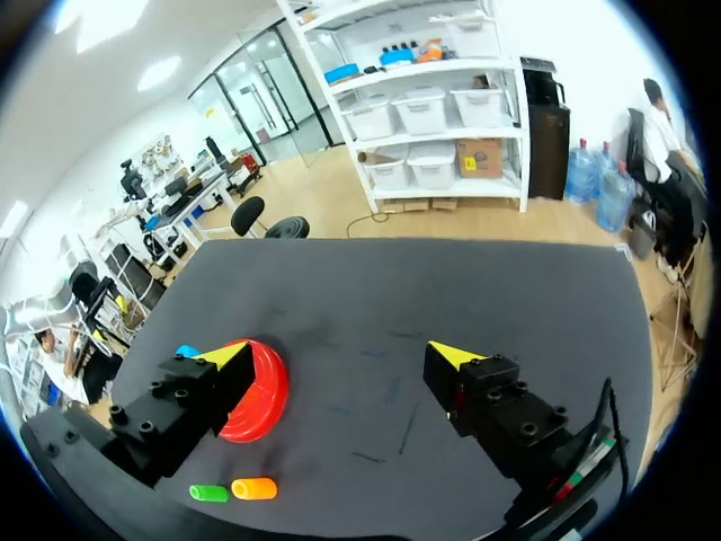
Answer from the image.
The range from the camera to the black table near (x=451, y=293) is 1.0 feet.
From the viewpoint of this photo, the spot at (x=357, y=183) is 7.3 feet away.
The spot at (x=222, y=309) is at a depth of 1.5 feet.
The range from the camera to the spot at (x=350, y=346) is 1.0 feet.
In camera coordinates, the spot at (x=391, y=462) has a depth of 0.6 feet.
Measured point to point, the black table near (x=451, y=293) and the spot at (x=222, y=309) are 1.5 feet apart.
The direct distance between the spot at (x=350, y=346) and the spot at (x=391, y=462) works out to 0.5 feet.
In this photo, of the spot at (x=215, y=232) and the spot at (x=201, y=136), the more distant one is the spot at (x=201, y=136).
